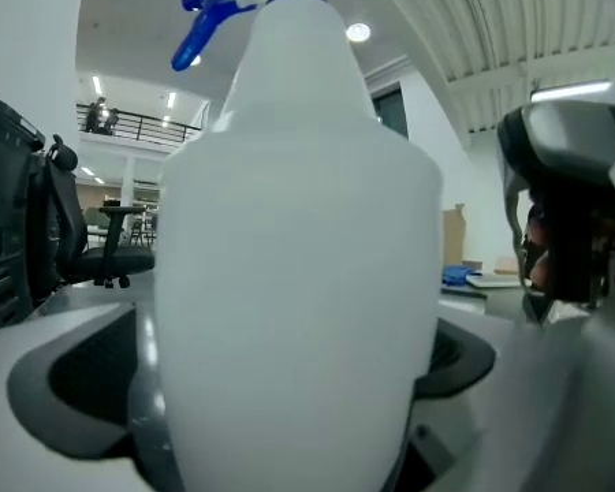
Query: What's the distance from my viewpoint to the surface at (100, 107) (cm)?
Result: Maybe 295.2 cm.
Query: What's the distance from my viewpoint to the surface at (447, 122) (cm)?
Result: Maybe 340.8 cm.
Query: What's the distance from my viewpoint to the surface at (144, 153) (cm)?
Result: Maybe 367.2 cm.
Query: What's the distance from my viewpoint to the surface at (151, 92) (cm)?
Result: Maybe 405.5 cm.
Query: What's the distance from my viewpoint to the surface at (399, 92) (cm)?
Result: Maybe 424.0 cm.
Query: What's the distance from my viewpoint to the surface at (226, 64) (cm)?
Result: Maybe 394.8 cm.
